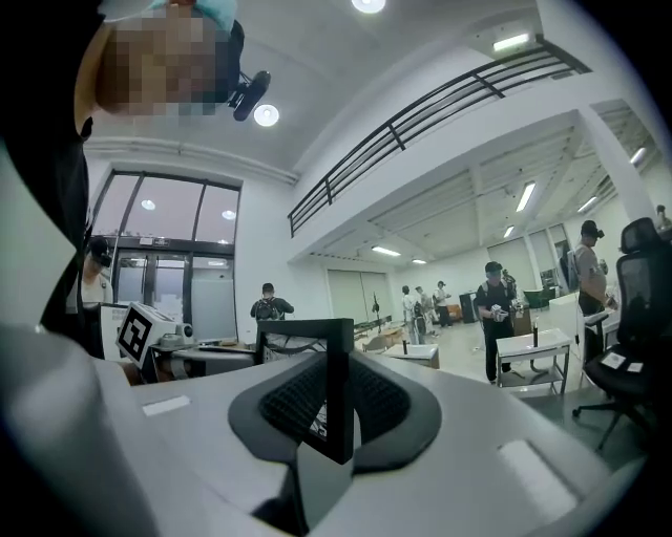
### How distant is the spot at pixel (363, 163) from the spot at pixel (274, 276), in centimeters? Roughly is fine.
293

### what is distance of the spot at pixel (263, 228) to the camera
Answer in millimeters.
3562

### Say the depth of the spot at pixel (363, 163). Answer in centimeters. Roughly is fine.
225

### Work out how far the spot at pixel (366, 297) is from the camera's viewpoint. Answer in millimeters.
5784

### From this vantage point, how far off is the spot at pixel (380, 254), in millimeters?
5173

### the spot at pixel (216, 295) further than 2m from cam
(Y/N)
Y

